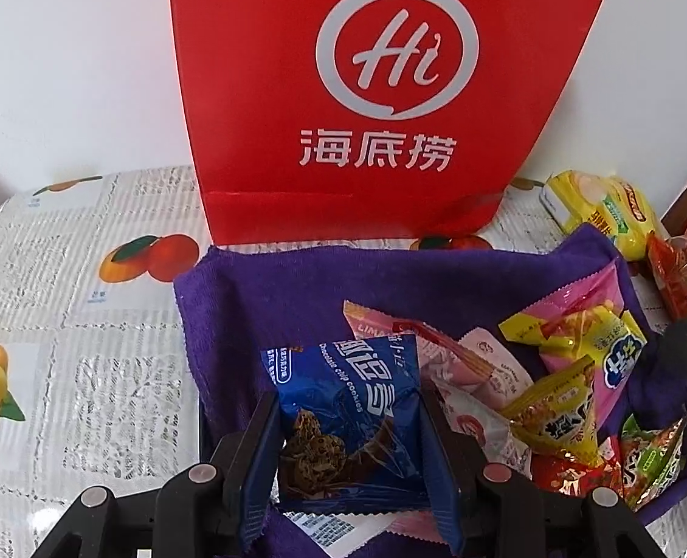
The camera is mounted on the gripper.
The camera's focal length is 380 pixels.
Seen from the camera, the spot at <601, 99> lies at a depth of thirty-one centimetres.
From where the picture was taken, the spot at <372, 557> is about fifteen centimetres away.
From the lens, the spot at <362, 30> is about fifteen centimetres away.
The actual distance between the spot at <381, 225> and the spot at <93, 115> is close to twenty-eight centimetres.
